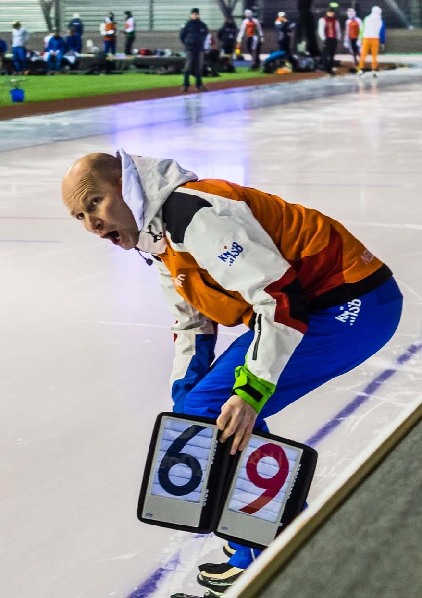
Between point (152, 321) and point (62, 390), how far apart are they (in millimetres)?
919

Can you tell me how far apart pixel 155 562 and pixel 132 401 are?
108 centimetres

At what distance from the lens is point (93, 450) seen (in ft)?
8.75

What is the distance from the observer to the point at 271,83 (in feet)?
67.2

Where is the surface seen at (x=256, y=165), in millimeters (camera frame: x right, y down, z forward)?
(458, -1329, 8297)

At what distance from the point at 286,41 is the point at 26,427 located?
24.0 meters

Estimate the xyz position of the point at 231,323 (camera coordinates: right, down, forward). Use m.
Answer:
(0.05, 0.06, 2.09)

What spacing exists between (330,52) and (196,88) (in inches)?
268

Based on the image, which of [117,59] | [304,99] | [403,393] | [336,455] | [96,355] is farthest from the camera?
[117,59]

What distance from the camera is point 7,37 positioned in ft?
118

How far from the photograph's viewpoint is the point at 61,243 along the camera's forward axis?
554cm

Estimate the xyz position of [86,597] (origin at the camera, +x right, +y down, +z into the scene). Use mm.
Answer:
(-286, 685, 1905)

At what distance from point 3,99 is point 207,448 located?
16.2 meters

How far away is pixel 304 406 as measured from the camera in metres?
2.96

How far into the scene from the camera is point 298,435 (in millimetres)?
2723

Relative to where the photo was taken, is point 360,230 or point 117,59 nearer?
point 360,230

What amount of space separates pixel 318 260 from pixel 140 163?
19.9 inches

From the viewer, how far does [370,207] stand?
6.34 metres

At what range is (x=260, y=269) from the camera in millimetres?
1836

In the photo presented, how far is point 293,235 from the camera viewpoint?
2072 millimetres

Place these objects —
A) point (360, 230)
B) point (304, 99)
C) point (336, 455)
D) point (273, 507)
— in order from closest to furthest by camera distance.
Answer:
point (273, 507)
point (336, 455)
point (360, 230)
point (304, 99)

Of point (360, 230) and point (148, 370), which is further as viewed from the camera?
point (360, 230)

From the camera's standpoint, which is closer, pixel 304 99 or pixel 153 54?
pixel 304 99
